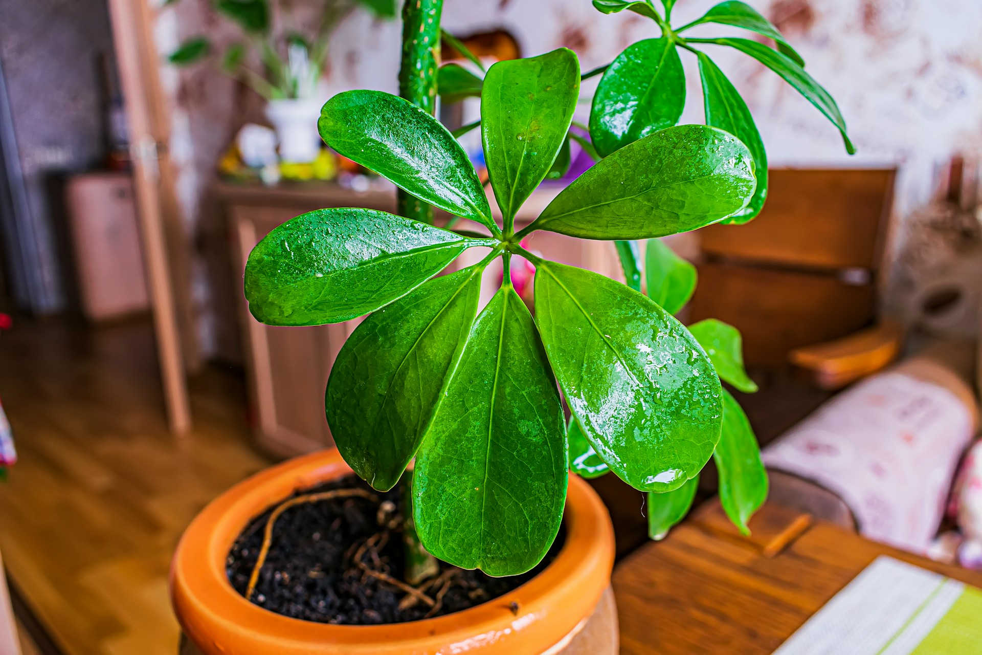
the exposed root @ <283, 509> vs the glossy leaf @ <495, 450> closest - the glossy leaf
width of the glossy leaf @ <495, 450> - 5.8 cm
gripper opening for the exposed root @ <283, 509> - 0.4 cm
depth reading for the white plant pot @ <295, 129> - 148.6 cm
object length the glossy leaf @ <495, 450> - 11.5 cm
